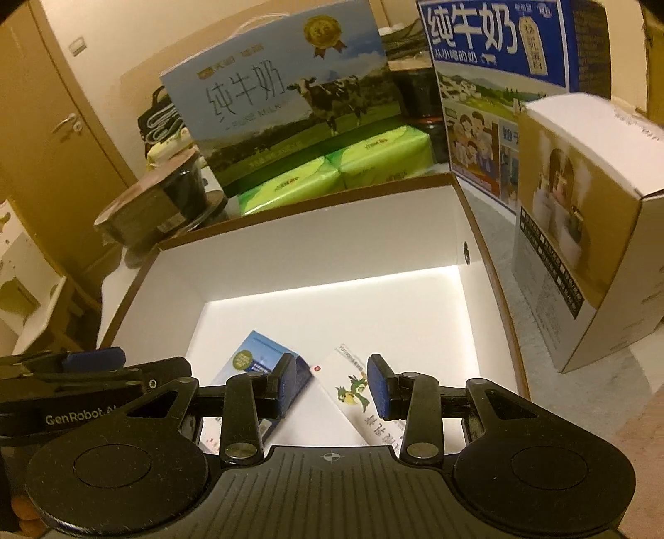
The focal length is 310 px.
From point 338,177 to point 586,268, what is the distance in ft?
0.94

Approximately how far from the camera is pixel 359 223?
0.954ft

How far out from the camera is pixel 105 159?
1.20 metres

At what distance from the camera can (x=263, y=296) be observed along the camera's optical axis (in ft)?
1.27

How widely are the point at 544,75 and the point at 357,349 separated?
0.33 meters

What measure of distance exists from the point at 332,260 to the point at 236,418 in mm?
271

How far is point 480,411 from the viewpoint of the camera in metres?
0.07

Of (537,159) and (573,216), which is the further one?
(537,159)

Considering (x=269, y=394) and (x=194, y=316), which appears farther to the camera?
(x=194, y=316)

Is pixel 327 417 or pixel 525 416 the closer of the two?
pixel 525 416

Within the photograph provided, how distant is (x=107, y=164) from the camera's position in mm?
1220

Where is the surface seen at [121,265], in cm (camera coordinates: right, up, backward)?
(-49.7, 5.3, -62.1)

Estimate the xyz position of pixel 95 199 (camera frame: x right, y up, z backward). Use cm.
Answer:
(-128.7, 48.4, -129.9)

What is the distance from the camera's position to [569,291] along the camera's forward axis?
0.18 metres

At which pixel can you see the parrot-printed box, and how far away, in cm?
(357, 398), 23.6 cm

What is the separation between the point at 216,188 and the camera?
471 mm

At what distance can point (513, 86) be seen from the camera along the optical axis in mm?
227

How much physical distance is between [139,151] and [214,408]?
1665 mm
